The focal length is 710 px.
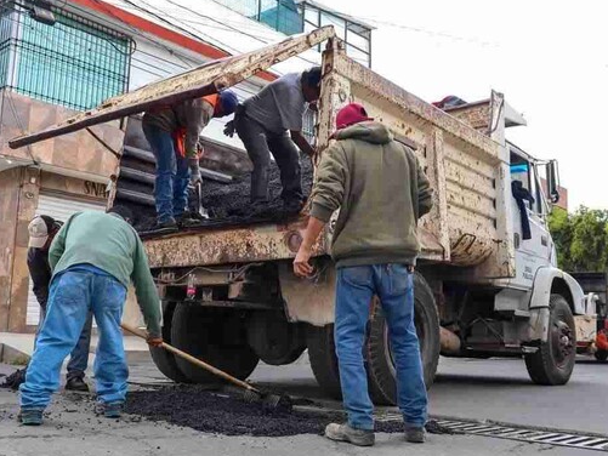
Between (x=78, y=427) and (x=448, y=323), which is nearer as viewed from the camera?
(x=78, y=427)

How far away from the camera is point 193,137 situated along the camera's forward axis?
20.4 feet

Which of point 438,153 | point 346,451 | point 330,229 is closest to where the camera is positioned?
point 346,451

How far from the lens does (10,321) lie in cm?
1255

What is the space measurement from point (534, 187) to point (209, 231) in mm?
4263

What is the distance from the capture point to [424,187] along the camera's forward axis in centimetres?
426

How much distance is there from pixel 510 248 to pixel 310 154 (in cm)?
224

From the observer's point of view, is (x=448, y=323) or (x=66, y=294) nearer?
(x=66, y=294)

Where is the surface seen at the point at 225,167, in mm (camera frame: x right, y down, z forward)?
(-832, -633, 7443)

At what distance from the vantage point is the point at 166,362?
6.37 metres

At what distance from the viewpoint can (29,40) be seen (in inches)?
497

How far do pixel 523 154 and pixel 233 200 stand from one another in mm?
3444

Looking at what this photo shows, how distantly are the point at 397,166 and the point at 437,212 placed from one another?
183 centimetres

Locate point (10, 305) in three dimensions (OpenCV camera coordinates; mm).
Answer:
(-5299, 1391, 12591)

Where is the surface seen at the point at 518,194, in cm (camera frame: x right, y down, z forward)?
(222, -35, 744)

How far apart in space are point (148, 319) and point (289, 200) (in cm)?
146

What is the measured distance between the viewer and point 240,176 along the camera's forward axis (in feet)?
24.4

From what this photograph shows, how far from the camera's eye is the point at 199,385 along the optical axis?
618cm

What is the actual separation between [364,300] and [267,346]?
2201 millimetres

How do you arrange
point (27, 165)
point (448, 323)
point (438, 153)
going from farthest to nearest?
point (27, 165) > point (448, 323) > point (438, 153)

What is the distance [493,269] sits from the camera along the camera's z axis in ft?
22.5

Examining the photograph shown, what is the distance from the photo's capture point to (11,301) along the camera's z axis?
12.6 m

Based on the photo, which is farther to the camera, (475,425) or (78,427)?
(475,425)
